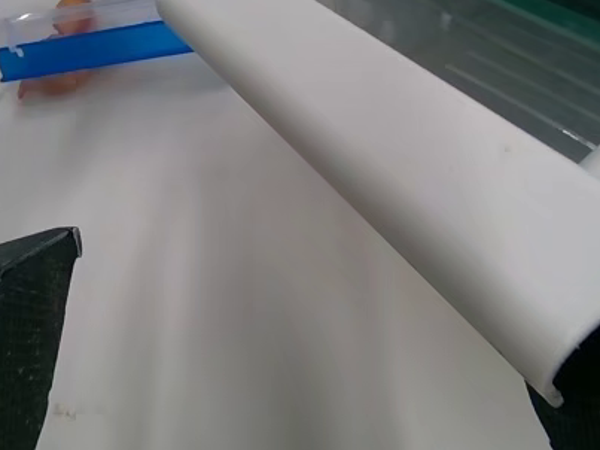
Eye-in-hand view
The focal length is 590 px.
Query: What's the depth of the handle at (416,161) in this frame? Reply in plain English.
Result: Roughly 86 mm.
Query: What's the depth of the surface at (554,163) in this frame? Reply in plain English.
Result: Roughly 78 mm.
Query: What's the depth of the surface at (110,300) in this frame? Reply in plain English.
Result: Roughly 268 mm.
